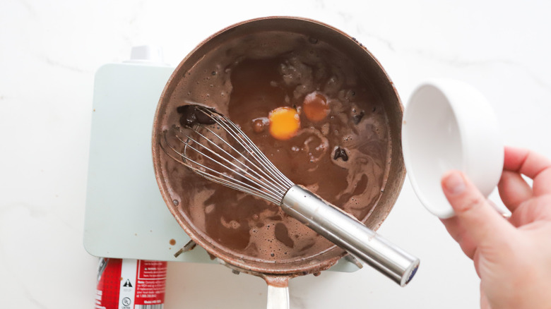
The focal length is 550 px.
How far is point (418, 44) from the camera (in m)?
0.551
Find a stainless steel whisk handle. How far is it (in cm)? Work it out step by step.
Pixel: (350, 235)
Edges: (285, 194), (414, 274)
Size in pixels = √((414 - 285)² + (274 - 194)²) = 152 px
Actual size ≈ 10.9 cm
Depth = focal length × actual size / size in pixels = 550 × 10.9 / 152 = 39.4 cm
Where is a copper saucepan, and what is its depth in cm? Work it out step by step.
Pixel: (258, 51)
Edges: (269, 307), (290, 17)
Size in pixels = √((290 - 269)² + (307 - 17)²) = 291 px
Actual size ≈ 24.5 cm
Depth = focal length × actual size / size in pixels = 550 × 24.5 / 291 = 46.3 cm
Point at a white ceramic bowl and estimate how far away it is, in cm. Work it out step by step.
Pixel: (450, 141)
Edges: (448, 80), (451, 216)
Size in pixels = √((451 - 448)² + (216 - 80)²) = 136 px
Actual size ≈ 9.5 cm
Depth = focal length × actual size / size in pixels = 550 × 9.5 / 136 = 38.4 cm
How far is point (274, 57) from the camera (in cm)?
48.9
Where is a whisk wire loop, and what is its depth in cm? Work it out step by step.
Pixel: (225, 156)
Edges: (170, 128), (287, 189)
Size in pixels = √((287 - 170)² + (189 - 128)²) = 132 px
Actual size ≈ 11.4 cm
Depth = focal length × actual size / size in pixels = 550 × 11.4 / 132 = 47.5 cm
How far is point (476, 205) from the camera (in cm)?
35.0
